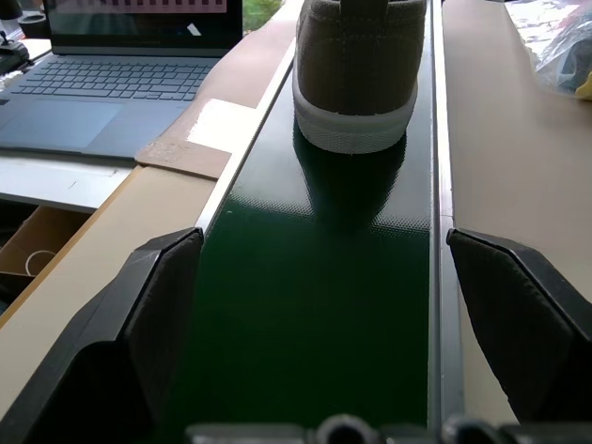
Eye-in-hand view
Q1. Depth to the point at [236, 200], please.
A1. It's 17.2 cm away.

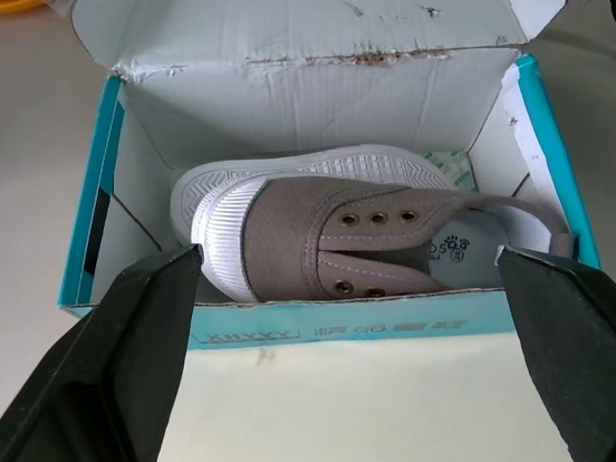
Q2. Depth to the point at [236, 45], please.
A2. It's 21.4 cm away.

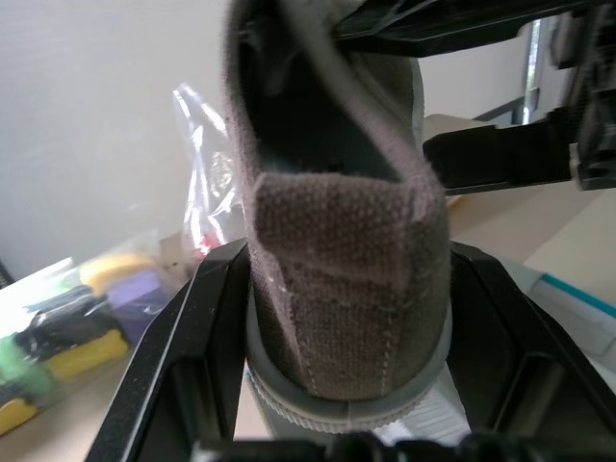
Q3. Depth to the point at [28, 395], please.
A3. It's 31.6 cm away.

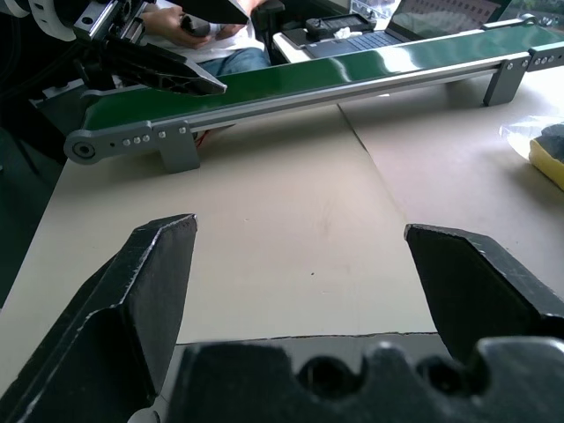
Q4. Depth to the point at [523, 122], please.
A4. It's 39.7 cm away.

